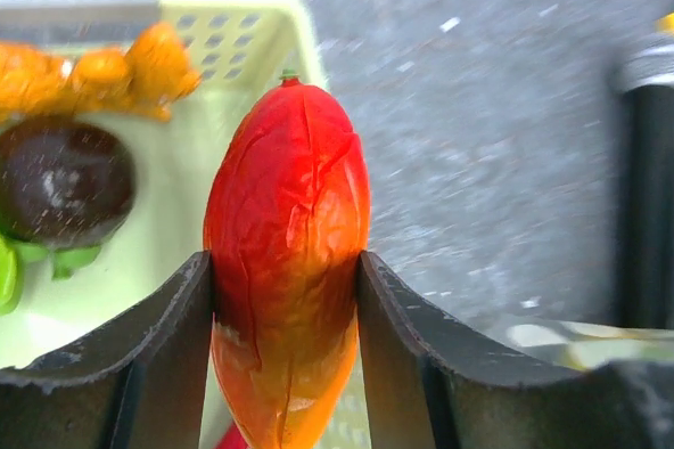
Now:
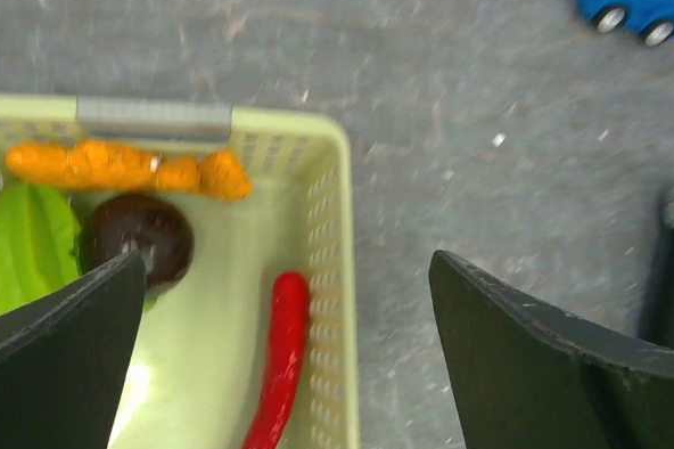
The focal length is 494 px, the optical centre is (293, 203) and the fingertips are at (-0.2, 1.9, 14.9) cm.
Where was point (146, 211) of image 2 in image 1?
[67, 129]
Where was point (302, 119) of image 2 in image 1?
out of view
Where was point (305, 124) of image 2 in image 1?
out of view
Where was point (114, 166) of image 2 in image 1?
[12, 73]
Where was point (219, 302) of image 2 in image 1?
[181, 241]
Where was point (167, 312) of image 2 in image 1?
[120, 260]
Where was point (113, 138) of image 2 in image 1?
[3, 39]
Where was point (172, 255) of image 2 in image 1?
[111, 181]
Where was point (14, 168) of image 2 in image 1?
out of view
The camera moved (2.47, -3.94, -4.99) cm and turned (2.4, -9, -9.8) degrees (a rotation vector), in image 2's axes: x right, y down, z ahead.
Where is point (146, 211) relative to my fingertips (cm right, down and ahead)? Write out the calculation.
Match in image 1: (67, 129)
Lens distortion: small
Corrected for the turn = (67, 129) rotated by (-2.4, 9, 9.8) degrees = (169, 125)
Disparity in y = 125 - 211 = -86 px
Pixels from centre = 125 - 203 = -78 px
Depth = (focal length × move down - pixels from centre × move ahead) / disparity = (494 × (-3.94) - (-78) × (-4.99)) / (-86) = (-1946.36 - 389.22) / (-86) = -2335.58 / (-86) = 27.2 cm
Right of the camera = (x - centre x) × depth / focal length = (146 - 293) × 27.2 / 494 = -8.1 cm
Down from the camera = (y - centre y) × depth / focal length = (211 - 203) × 27.2 / 494 = 0.4 cm
Offset = (right, down, depth) - fingertips = (-8.1, 0.4, 27.2) - (-0.2, 1.9, 14.9) = (-7.9, -1.5, 12.3) cm
Would the fingertips close on that exact spot? no
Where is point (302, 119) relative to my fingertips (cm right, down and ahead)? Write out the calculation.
Match in image 1: out of view, so can't triangulate
Estimated depth ≈ 27.0 cm
Right of the camera = (x - centre x) × depth / focal length = (302 - 293) × 27.0 / 494 = 0.5 cm
Down from the camera = (y - centre y) × depth / focal length = (119 - 203) × 27.0 / 494 = -4.6 cm
Offset = (right, down, depth) - fingertips = (0.5, -4.6, 27.0) - (-0.2, 1.9, 14.9) = (0.7, -6.5, 12.1) cm
Would the fingertips close on that exact spot? no
